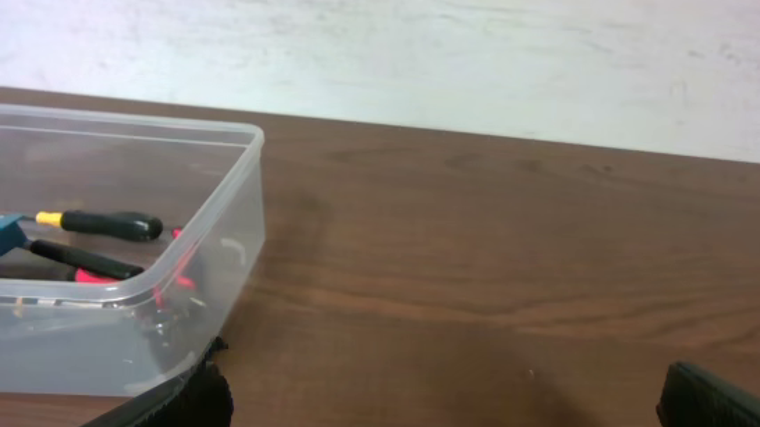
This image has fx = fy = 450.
how far left-right is the screwdriver at (134, 227) relative to the hand left by 24.6 centimetres
Quick check: fingertips to the screwdriver at (134, 227), along the approach axis, how far? 25.3 centimetres
